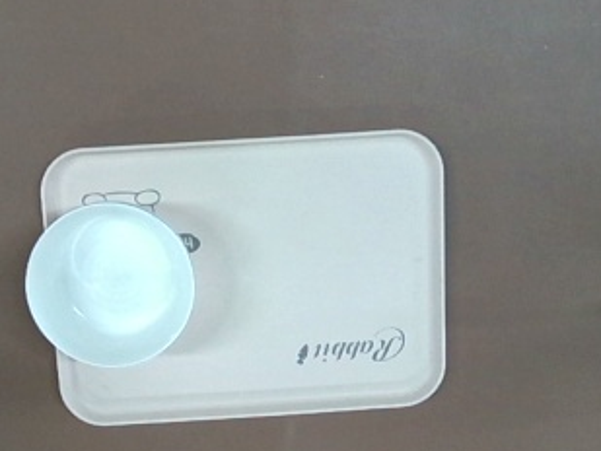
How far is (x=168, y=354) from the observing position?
1.939ft

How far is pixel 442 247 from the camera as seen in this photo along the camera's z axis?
0.61 m

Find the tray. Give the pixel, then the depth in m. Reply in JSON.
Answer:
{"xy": [329, 259], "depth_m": 0.597}

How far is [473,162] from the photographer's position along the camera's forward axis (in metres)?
0.60

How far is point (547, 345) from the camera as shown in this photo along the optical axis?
633 mm

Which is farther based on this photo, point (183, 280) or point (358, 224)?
point (358, 224)

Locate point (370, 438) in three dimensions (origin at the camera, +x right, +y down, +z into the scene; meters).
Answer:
(0.056, 0.175, 0.625)

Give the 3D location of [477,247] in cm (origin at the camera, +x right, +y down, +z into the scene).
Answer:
(13.7, 1.8, 61.3)

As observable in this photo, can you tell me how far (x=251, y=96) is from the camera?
572 mm

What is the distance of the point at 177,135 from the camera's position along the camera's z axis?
0.57 metres

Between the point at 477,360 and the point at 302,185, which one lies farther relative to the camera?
the point at 477,360

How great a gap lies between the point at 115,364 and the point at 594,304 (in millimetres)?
382

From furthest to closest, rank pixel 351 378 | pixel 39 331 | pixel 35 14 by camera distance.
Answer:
1. pixel 351 378
2. pixel 39 331
3. pixel 35 14

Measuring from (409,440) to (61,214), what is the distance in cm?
33.5

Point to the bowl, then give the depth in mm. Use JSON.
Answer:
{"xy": [109, 284], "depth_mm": 561}

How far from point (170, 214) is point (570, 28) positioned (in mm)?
334

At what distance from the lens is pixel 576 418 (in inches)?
25.43

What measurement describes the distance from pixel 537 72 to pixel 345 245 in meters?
0.20

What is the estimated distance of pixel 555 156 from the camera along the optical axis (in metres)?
0.61
